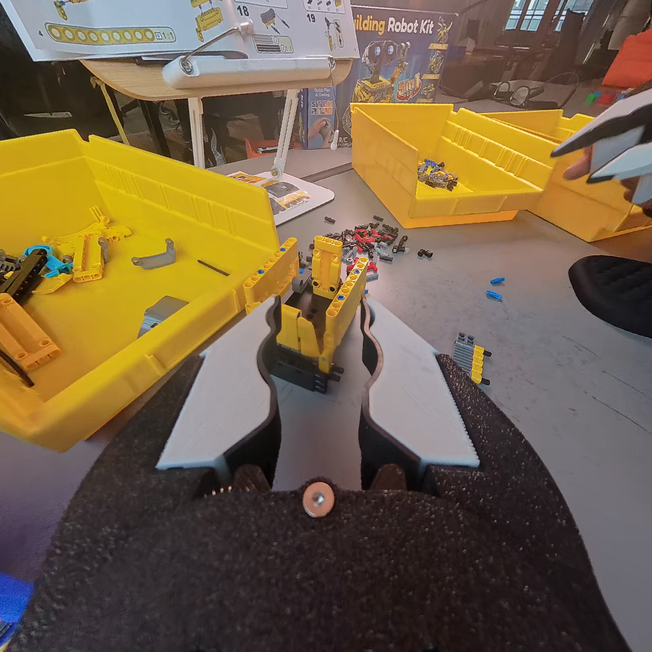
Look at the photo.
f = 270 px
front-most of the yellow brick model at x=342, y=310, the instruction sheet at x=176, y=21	the yellow brick model
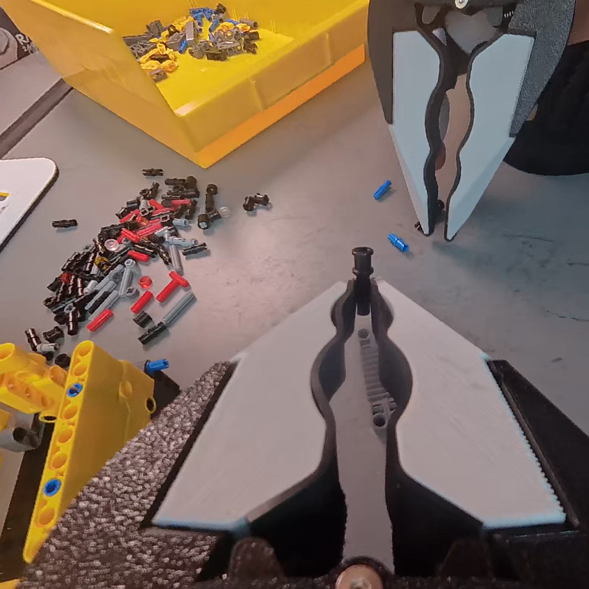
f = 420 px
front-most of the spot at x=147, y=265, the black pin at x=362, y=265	the black pin at x=362, y=265
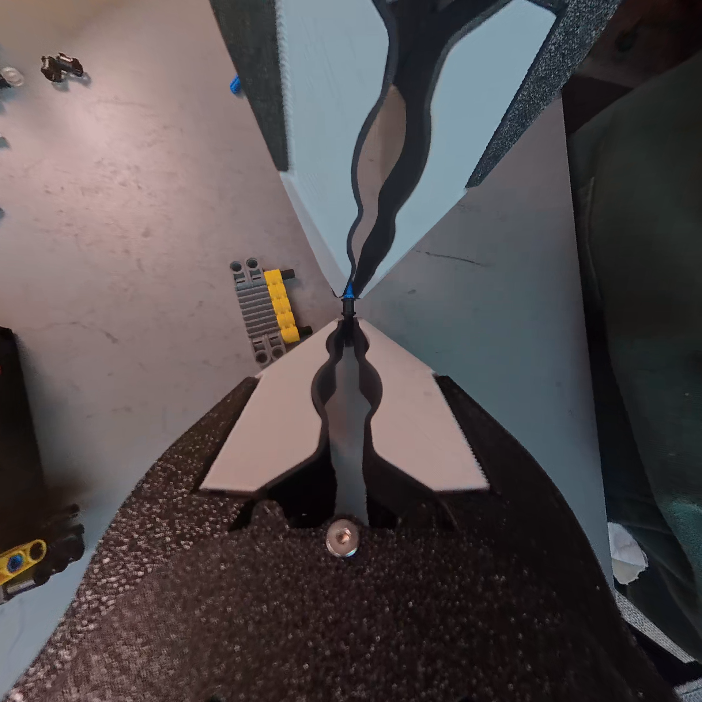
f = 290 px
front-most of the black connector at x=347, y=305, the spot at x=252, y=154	the black connector at x=347, y=305
